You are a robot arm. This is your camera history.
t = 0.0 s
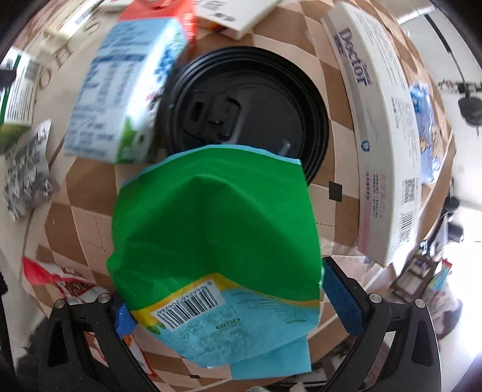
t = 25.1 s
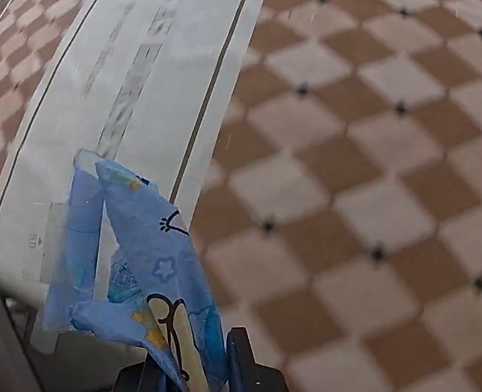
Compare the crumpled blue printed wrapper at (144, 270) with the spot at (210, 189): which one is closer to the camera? the crumpled blue printed wrapper at (144, 270)
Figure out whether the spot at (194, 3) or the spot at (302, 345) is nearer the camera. the spot at (302, 345)
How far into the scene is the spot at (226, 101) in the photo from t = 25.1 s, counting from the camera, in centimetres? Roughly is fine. ~31 cm
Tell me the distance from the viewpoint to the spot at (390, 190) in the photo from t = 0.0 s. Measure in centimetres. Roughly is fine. ~13 cm
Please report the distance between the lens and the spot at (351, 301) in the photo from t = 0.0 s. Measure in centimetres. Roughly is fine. ~7 cm
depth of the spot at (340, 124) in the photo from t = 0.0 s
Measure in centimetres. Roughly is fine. ~15 cm
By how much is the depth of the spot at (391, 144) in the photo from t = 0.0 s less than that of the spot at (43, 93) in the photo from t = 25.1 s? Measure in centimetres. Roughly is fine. 26 cm
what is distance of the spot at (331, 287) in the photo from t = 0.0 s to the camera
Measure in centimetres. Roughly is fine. ~9 cm
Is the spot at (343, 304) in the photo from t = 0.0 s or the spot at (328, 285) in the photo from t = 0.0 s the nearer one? the spot at (343, 304) in the photo from t = 0.0 s
